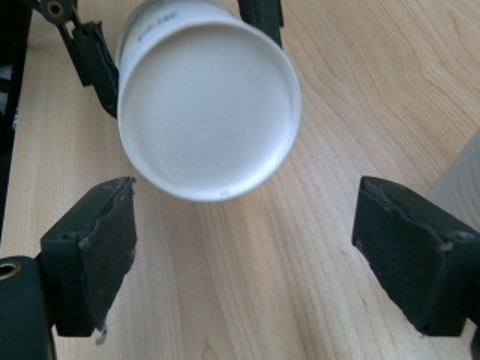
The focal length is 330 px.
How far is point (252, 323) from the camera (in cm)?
16.3
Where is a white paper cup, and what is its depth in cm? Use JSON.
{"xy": [209, 105], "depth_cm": 10.5}
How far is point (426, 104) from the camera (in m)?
0.20
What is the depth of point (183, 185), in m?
0.11
